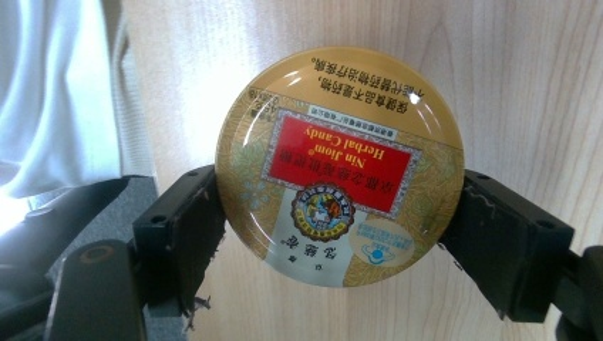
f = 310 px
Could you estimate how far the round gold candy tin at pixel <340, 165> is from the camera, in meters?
about 0.082 m
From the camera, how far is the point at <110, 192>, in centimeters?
about 36.2 cm
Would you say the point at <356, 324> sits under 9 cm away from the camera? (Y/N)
N
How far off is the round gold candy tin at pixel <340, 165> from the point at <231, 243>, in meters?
about 0.092 m
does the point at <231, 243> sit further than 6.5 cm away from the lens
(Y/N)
Y
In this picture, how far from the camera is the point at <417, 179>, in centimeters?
about 8.2 cm
